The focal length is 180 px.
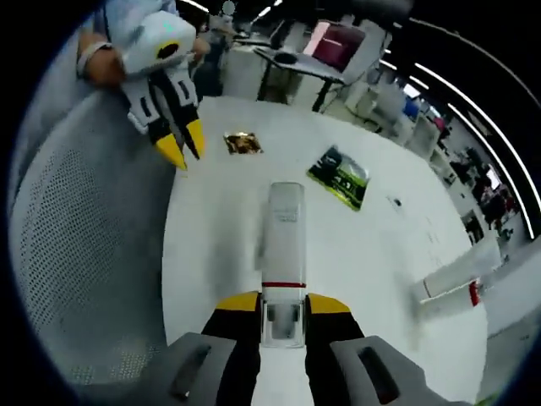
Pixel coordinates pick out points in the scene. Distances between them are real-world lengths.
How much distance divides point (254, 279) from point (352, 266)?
0.141 metres

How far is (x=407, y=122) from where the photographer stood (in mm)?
1801

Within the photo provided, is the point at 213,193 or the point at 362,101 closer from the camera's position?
the point at 213,193

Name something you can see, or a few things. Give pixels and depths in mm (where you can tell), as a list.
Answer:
- green packet (341,177): 337 mm
- red band (284,285)
- gold packet (243,142): 313 mm
- white table (372,245): 270 mm

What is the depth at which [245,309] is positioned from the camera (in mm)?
83

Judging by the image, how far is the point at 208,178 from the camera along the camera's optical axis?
24.5 cm

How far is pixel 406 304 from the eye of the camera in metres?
0.224

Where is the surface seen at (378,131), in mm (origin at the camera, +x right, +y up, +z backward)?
(1387, 1149, -2113)

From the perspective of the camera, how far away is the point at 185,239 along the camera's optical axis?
0.613ft

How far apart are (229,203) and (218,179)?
0.045 m

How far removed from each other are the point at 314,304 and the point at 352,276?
16.6 centimetres

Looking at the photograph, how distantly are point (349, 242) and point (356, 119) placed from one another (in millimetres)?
3397

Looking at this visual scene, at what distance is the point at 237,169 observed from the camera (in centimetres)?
27.1

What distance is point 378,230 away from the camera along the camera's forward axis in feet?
0.968

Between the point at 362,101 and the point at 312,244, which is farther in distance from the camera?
the point at 362,101

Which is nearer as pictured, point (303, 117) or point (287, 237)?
point (287, 237)

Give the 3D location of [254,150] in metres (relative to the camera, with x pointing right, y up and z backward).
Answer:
(-0.049, 0.109, -0.307)

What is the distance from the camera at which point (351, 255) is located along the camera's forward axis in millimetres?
246
